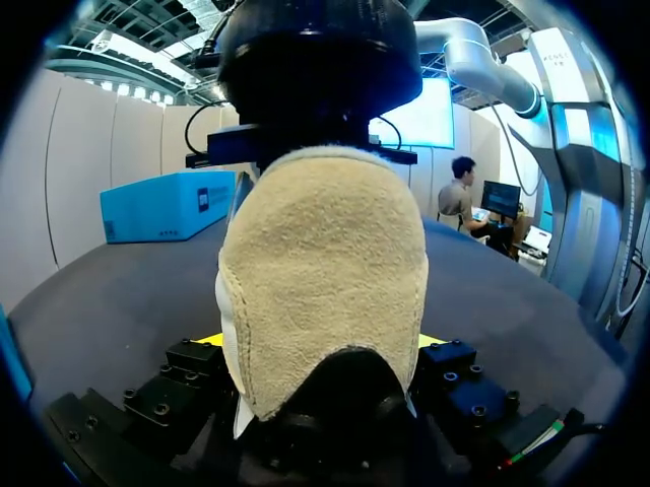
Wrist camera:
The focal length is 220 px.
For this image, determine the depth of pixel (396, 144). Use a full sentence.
Seen from the camera, pixel (396, 144) lies at a depth of 1.62 metres.
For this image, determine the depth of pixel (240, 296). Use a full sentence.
Seen from the camera, pixel (240, 296) lies at a depth of 0.05 metres.
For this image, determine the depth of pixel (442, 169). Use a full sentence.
Seen from the camera, pixel (442, 169) lies at a depth of 1.93 metres.
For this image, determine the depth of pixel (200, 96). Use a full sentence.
Seen from the camera, pixel (200, 96) lies at a depth of 3.21 metres.
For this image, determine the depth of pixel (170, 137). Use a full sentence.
Seen from the camera, pixel (170, 137) lies at a depth of 1.79 metres.
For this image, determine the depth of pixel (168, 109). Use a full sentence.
Seen from the camera, pixel (168, 109) lies at a depth of 1.61 metres.
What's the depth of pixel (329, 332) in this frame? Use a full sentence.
Seen from the camera, pixel (329, 332) lies at a depth of 0.05 metres.
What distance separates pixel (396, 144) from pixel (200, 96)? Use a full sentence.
The Euclidean distance from pixel (396, 144) to pixel (200, 96) measures 4.37 metres.
